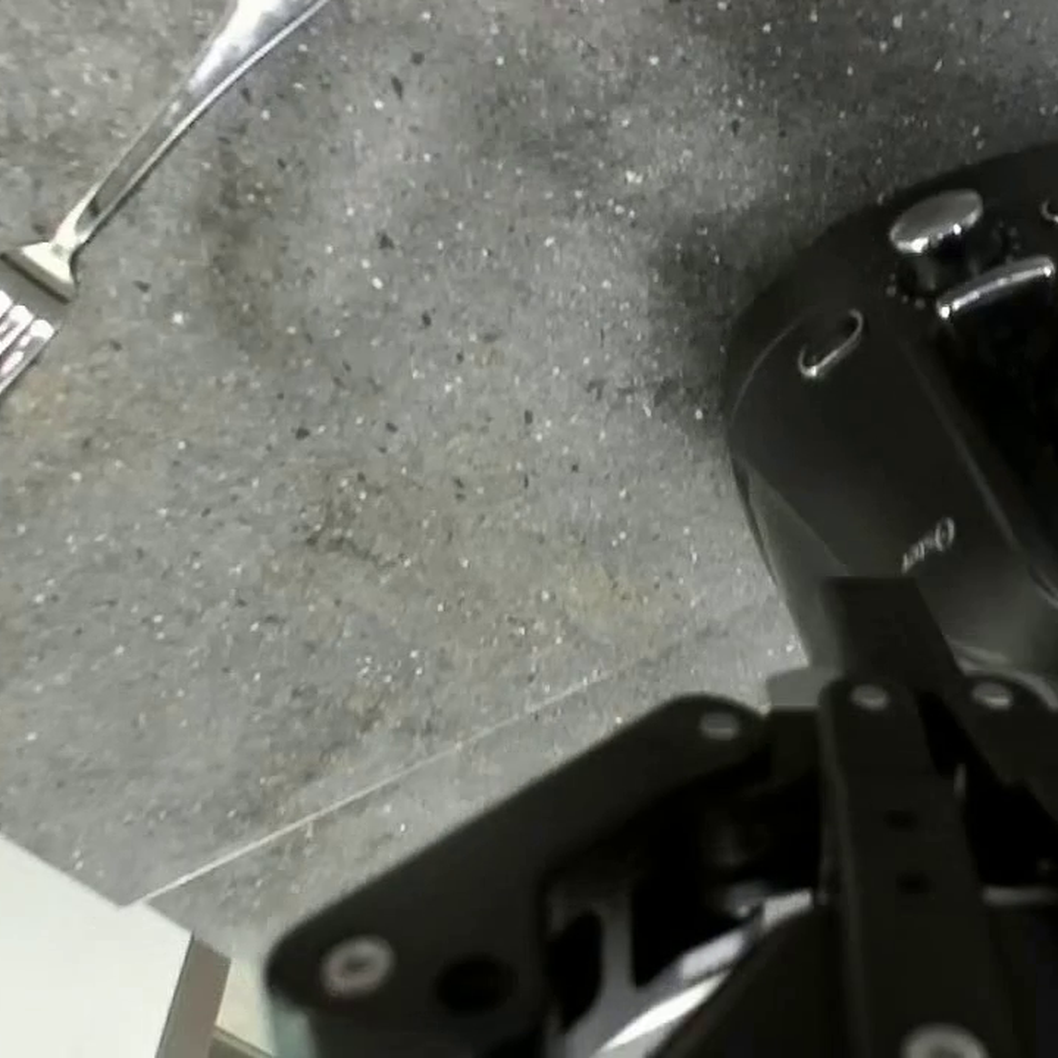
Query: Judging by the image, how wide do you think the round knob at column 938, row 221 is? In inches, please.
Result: Just about 0.8 inches.
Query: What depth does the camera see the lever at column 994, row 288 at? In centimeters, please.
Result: Somewhere near 26.7 centimeters.
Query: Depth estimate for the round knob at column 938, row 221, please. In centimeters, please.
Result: The camera is 27.4 centimeters from the round knob at column 938, row 221.
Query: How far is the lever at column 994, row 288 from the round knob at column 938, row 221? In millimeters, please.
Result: I get 23 millimeters.
